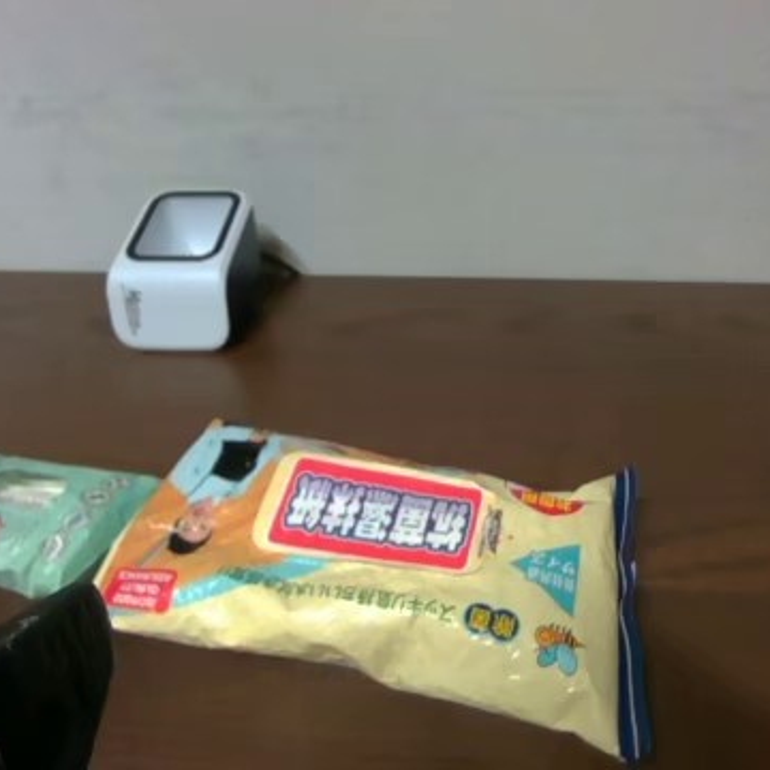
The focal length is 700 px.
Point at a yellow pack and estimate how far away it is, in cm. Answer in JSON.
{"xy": [311, 548], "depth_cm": 27.1}
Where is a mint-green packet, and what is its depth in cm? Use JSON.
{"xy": [20, 522], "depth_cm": 30.5}
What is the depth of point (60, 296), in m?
0.59
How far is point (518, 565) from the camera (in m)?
0.26
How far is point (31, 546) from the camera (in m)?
0.30
